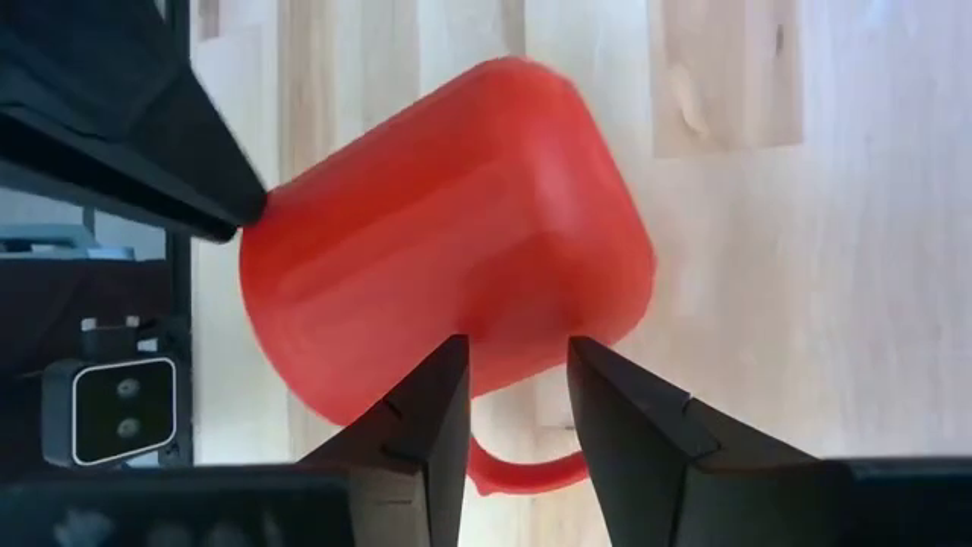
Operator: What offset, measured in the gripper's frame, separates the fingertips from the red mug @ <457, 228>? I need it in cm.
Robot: Move 2cm left, 3cm up and 0cm forward.
